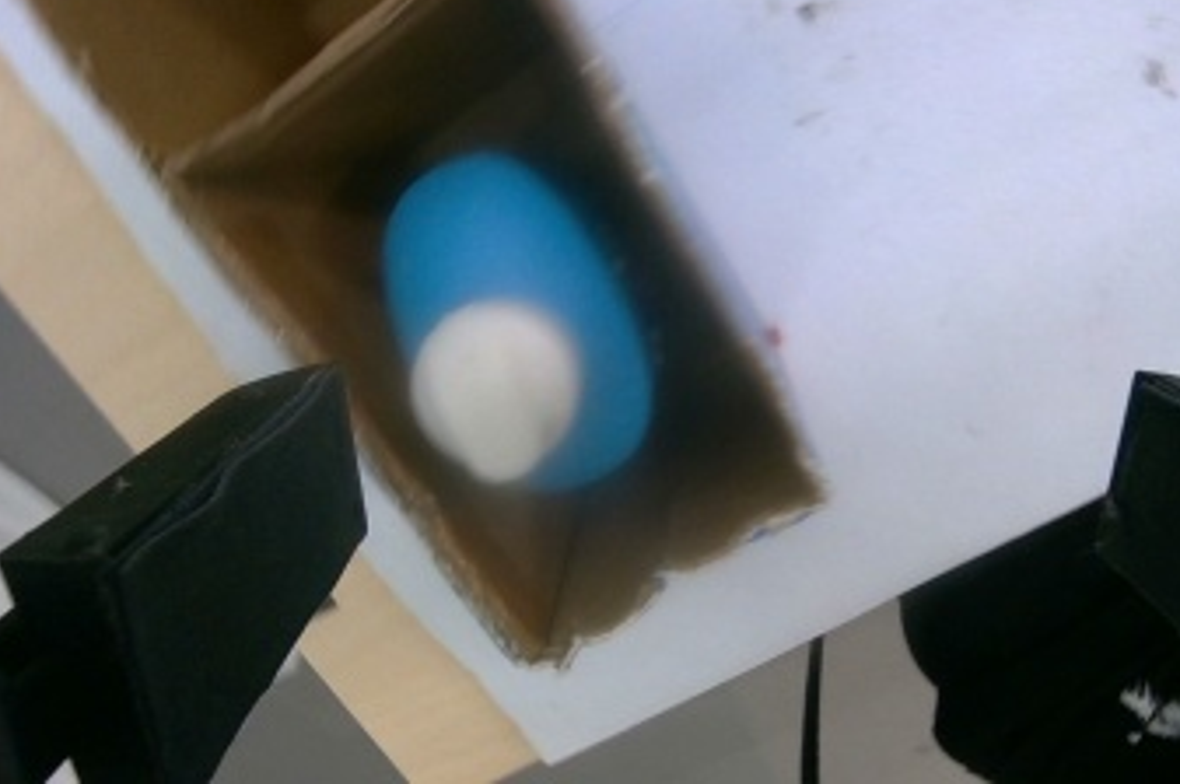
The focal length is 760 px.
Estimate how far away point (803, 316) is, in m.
0.339
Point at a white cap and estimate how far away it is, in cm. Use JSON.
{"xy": [498, 376], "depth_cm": 14.7}
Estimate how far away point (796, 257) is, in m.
0.332
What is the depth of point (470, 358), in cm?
14.7
